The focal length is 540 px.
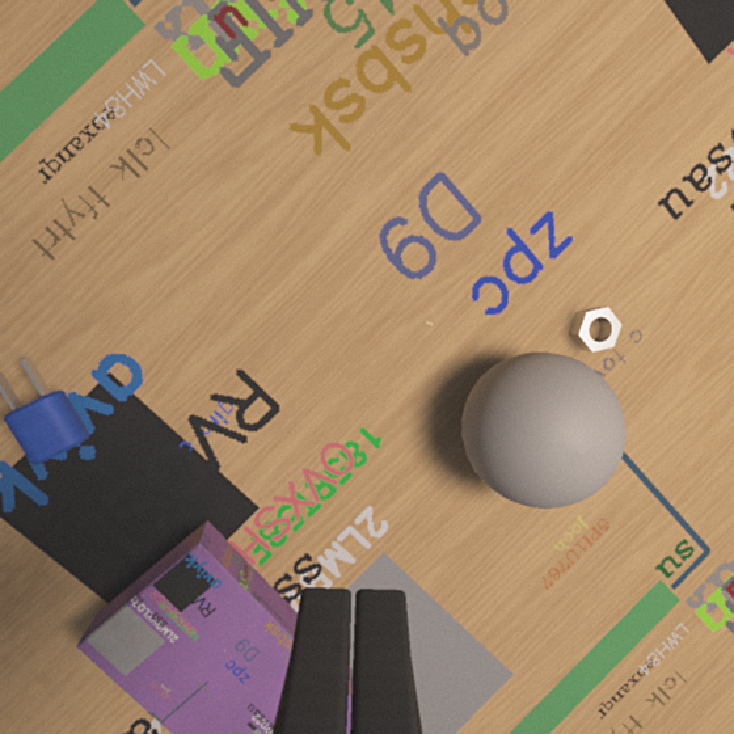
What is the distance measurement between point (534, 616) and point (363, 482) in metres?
0.12

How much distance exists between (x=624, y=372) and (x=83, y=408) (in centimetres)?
25.8

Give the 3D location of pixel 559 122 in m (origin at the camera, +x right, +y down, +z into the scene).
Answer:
(0.090, -0.115, 0.252)

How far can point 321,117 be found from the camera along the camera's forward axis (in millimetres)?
236

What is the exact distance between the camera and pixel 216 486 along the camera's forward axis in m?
0.25

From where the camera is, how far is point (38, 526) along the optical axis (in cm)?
23.8

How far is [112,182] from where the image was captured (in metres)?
0.23

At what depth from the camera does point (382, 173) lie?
242 millimetres

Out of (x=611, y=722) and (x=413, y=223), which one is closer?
(x=413, y=223)

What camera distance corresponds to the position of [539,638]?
0.28 metres

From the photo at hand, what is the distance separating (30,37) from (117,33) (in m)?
0.03

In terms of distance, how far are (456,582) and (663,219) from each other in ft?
0.68

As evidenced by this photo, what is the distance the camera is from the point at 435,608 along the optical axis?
0.889 feet

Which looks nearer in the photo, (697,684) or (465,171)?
(465,171)

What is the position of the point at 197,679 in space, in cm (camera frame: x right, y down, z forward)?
(-7.3, 13.5, 23.1)

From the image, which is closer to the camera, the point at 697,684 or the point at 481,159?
the point at 481,159

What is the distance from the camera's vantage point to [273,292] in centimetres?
24.1
